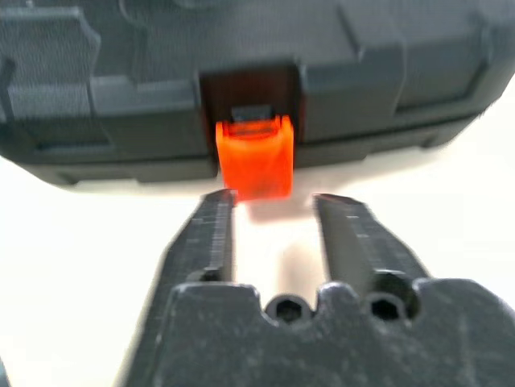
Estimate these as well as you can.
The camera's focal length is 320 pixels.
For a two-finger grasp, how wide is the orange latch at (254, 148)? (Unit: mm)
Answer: About 27 millimeters
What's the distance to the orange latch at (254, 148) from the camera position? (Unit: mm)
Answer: About 112 millimeters
